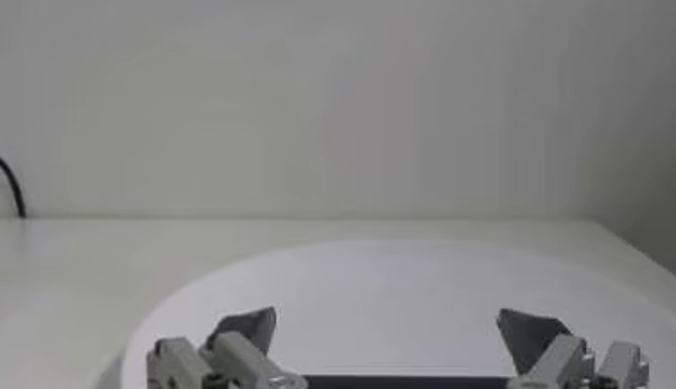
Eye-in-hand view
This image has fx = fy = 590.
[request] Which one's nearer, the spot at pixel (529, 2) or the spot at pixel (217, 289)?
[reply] spot at pixel (217, 289)
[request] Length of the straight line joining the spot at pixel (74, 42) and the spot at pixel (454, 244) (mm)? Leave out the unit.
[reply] 438
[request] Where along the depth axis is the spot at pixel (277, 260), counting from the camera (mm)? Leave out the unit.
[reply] 449
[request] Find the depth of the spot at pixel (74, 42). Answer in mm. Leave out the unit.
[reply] 612
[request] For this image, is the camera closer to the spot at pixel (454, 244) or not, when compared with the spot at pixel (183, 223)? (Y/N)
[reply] Y
